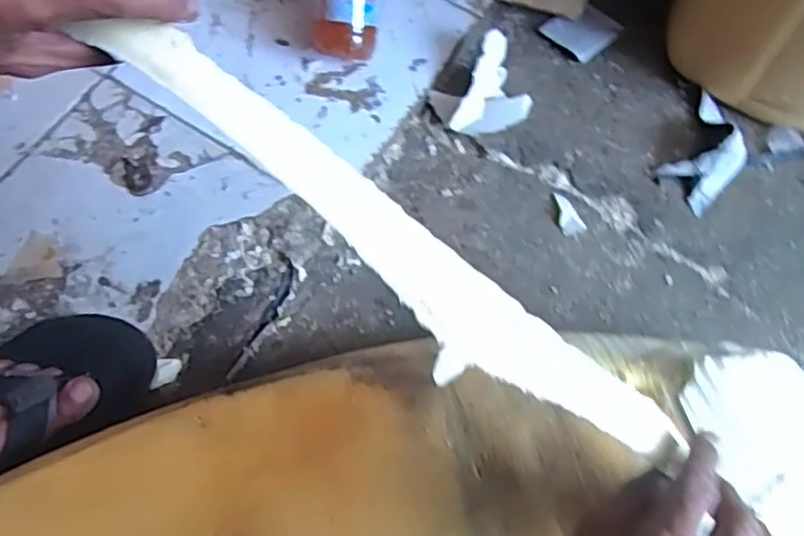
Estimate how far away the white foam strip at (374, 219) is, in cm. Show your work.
Endpoints: (99, 22), (661, 463)
True size ~ 37.2 cm
Size in the image = sqrt((661 - 99)**2 + (463 - 22)**2) = 714 px
Focal length ~ 670 px
Depth = focal length * true size / size in the image = 670 * 37.2 / 714 = 34.9 cm
